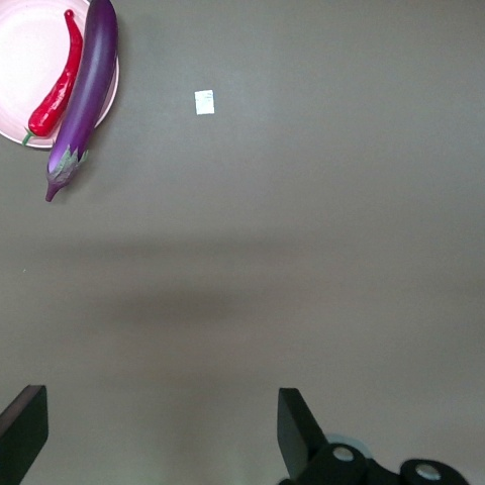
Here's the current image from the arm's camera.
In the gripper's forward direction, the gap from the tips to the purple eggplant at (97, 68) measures 0.31 metres.
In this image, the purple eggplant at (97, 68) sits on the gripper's left.
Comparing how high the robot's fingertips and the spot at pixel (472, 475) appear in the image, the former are higher.
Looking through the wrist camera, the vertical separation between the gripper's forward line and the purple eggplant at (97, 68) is 0.24 metres up.
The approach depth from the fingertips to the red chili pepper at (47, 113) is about 0.34 metres.
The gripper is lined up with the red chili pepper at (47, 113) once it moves 0.17 metres left and 0.20 metres up.
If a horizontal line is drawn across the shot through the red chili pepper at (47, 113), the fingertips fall below it.
